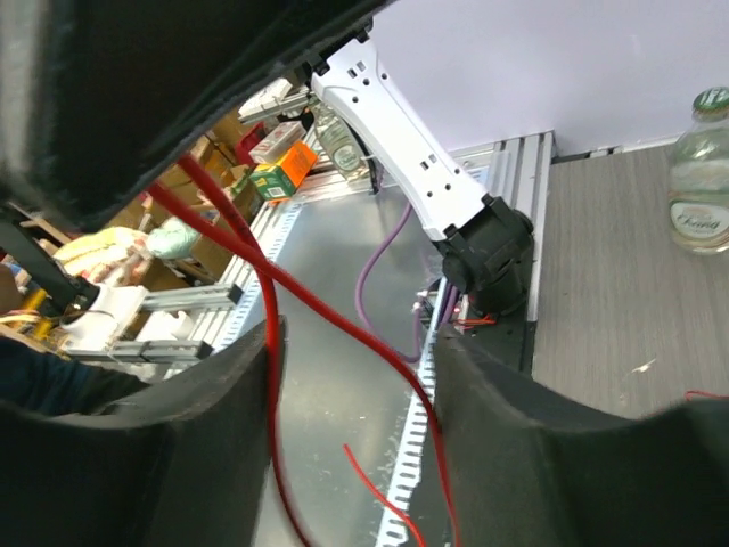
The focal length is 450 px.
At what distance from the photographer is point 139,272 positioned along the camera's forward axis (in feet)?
7.06

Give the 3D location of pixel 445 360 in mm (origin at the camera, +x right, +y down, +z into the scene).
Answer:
(22, 25, 125)

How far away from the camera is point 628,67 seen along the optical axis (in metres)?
0.58

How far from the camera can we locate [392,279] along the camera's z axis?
2.112 ft

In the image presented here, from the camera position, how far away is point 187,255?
89.22 inches

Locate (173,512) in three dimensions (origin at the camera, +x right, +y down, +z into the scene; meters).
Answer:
(-0.030, 0.037, 0.068)

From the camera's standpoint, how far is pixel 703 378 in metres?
0.38

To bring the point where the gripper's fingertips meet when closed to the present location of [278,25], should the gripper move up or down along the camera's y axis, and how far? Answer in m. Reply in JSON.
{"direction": "up", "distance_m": 0.060}

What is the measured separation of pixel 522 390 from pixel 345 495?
44.2cm

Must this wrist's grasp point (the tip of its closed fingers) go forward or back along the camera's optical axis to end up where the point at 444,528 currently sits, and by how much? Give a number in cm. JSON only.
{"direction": "forward", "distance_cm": 25.6}

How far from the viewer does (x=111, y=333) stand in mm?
858

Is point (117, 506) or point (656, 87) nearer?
point (117, 506)

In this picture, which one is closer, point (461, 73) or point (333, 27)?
point (333, 27)

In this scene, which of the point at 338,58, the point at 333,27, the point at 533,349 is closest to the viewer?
the point at 333,27

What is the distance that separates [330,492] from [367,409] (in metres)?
0.10

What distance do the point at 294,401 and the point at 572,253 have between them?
39.4 centimetres

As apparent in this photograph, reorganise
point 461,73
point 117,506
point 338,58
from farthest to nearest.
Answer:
1. point 461,73
2. point 338,58
3. point 117,506

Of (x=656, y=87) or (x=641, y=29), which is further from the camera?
(x=656, y=87)

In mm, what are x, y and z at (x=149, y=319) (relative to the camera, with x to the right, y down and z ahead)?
(-428, 92, 877)

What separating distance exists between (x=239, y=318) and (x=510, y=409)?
0.73 meters

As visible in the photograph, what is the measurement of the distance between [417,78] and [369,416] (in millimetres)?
495

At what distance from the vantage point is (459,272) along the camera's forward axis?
435mm

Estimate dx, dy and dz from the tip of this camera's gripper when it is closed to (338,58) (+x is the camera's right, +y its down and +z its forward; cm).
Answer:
(-2.1, -20.8, 24.4)

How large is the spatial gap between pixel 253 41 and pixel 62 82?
0.03m

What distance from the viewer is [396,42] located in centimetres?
64.1

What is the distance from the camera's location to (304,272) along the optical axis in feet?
2.48

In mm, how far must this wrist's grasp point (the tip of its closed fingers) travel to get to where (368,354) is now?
437
